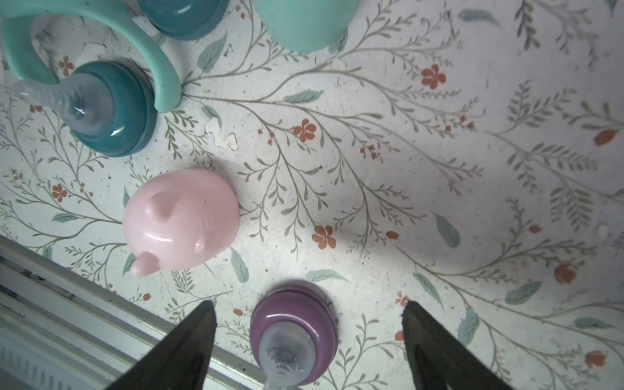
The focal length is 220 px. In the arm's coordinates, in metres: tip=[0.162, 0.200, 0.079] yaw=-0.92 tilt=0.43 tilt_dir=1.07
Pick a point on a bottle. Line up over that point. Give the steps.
Bottle: at (102, 99)
Where the gripper would land: (328, 256)
Offset right in the image ≈ -0.158 m
Offset up in the image ≈ 0.106 m
Image right, in the arm's axes = (cos(yaw), sin(yaw)) = (cos(-0.92), sin(-0.92)) = (0.606, -0.796)
Image up, in the arm's axes = (-sin(yaw), cos(yaw)) = (0.796, 0.606)
Move = offset right × image right + offset up × image up = -0.158 × (0.606, -0.796) + 0.106 × (0.796, 0.606) = (-0.011, 0.190) m
Goal = tip + move = (0.162, 0.200) + (-0.011, 0.190) = (0.151, 0.390) m
Length of the move = √((-0.011)² + 0.190²) = 0.190 m
Lined up already (within 0.02 m)? 0.190 ≥ 0.02, so no
